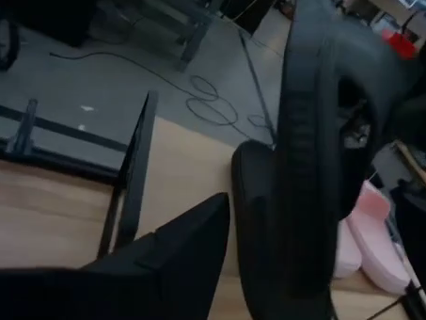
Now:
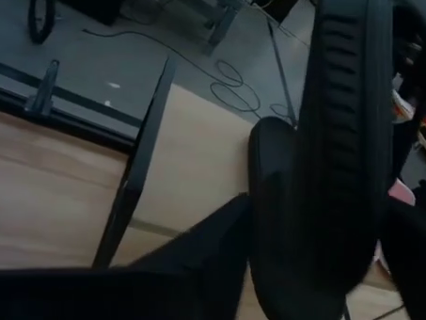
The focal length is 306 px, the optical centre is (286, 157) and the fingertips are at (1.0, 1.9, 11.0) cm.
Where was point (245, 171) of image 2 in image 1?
[230, 193]
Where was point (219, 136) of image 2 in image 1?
[203, 163]
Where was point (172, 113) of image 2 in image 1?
[158, 146]
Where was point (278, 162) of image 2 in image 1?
[260, 186]
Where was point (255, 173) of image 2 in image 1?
[239, 197]
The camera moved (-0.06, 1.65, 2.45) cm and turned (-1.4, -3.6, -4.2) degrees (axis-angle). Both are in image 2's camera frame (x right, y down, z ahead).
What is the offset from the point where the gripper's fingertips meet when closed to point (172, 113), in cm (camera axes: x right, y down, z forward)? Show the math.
Match in image 1: (158, 146)
Lens distortion: small
Without the rotation = (158, 146) rotated by (1.4, 3.6, 4.2) degrees = (181, 130)
Disparity in y = 130 - 113 = 17 px
Pixels from centre = 130 - 157 = -27 px
Depth = (focal length · move down - pixels from centre · move ahead) / disparity = (306 · 1.65 - (-27) · 2.45) / 17 = (504.9 - (-66.15)) / 17 = 571.05 / 17 = 33.6 cm
Right of the camera = (x - centre x) · depth / focal length = (172 - 286) · 33.6 / 306 = -12.5 cm
Down from the camera = (y - centre y) · depth / focal length = (113 - 157) · 33.6 / 306 = -4.8 cm
Offset = (right, down, depth) - fingertips = (-12.5, -4.8, 33.6) - (1.0, 1.9, 11.0) = (-13.5, -6.7, 22.6) cm
Is that point where the fingertips would close? no
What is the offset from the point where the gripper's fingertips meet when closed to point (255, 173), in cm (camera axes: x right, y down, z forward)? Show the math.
Match in image 1: (239, 197)
Lens distortion: small
Without the rotation = (239, 197) rotated by (1.4, 3.6, 4.2) degrees = (256, 186)
Disparity in y = 186 - 173 = 13 px
Pixels from centre = 186 - 157 = 29 px
Depth = (focal length · move down - pixels from centre · move ahead) / disparity = (306 · 1.65 - 29 · 2.45) / 13 = (504.9 - 71.05) / 13 = 433.85 / 13 = 33.4 cm
Right of the camera = (x - centre x) · depth / focal length = (255 - 286) · 33.4 / 306 = -3.4 cm
Down from the camera = (y - centre y) · depth / focal length = (173 - 157) · 33.4 / 306 = 1.7 cm
Offset = (right, down, depth) - fingertips = (-3.4, 1.7, 33.4) - (1.0, 1.9, 11.0) = (-4.4, -0.2, 22.4) cm
Is that point where the fingertips would close? no
